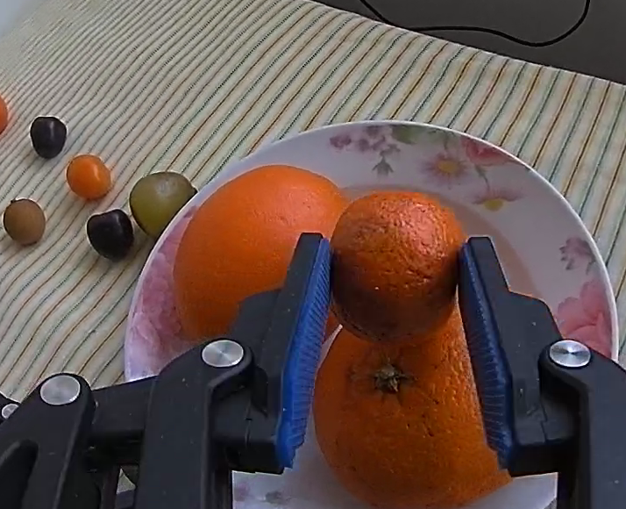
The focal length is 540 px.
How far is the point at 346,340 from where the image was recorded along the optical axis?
6.13 inches

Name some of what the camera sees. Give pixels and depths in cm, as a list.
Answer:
- white floral plate [570,236]: 17.8 cm

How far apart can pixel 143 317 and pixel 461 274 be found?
0.14 metres

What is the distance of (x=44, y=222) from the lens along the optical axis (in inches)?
11.10

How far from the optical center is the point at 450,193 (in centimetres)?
21.2

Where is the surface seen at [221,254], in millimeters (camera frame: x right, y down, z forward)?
(-29, 1, 171)

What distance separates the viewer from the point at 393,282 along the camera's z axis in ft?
0.38

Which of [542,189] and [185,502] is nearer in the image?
[185,502]

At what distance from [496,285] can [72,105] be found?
323 millimetres

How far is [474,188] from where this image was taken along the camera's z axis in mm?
206

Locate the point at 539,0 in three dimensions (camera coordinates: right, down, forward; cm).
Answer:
(20.0, -21.9, 40.8)

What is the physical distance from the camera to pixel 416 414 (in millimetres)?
131

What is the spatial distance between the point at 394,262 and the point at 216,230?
0.08 meters

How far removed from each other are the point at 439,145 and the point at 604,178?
0.08 meters

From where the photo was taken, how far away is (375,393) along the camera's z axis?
5.51 inches

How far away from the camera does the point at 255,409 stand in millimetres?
81

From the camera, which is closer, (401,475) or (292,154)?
(401,475)

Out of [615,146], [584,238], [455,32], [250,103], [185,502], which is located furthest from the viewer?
[455,32]
